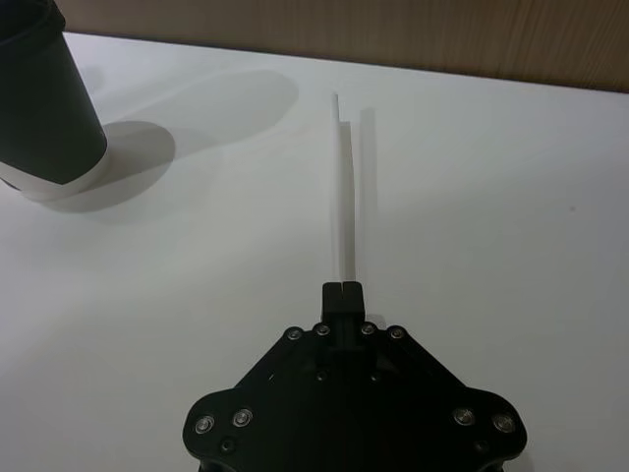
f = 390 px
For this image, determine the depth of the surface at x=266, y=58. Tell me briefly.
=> About 34.7 centimetres.
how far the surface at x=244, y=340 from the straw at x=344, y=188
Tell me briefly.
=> roughly 11.3 centimetres
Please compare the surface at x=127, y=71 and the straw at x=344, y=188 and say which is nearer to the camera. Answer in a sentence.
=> That would be the straw at x=344, y=188.
